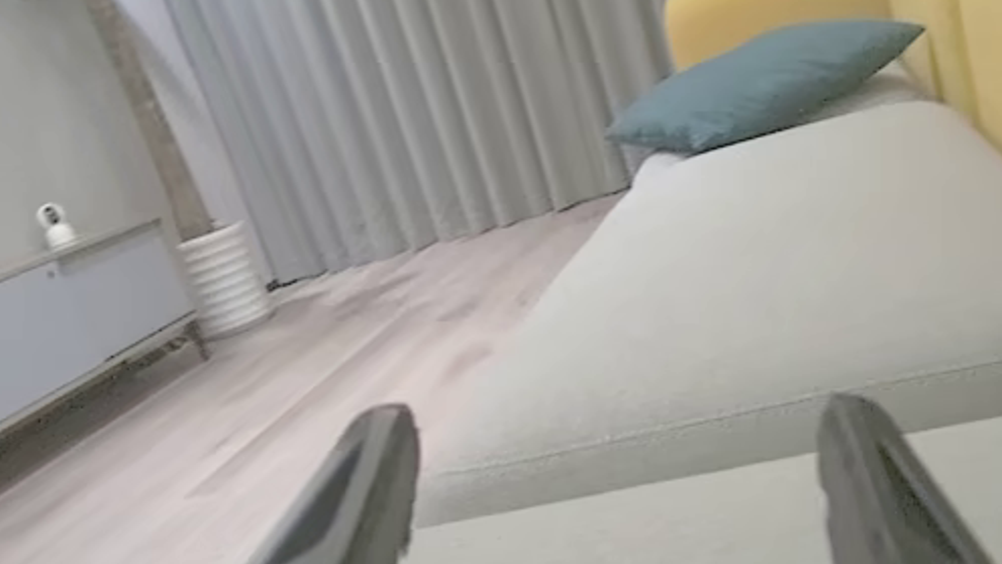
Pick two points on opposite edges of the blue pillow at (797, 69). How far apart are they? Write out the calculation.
Physical size ≈ 52.4 cm
Endpoints: (634, 145), (900, 22)
Apparent size = √((900 − 634)² + (145 − 22)²) = 293 px
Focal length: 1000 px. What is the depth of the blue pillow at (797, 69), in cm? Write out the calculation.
Distance = focal length × physical size / apparent size = 1000 × 52.4 / 293 = 178.8 cm
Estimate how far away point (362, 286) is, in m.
3.694
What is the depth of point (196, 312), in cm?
334.1
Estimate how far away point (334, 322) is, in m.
3.232
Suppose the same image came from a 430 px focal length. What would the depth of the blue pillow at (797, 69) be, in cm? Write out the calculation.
Distance = focal length × physical size / apparent size = 430 × 52.4 / 293 = 76.9 cm
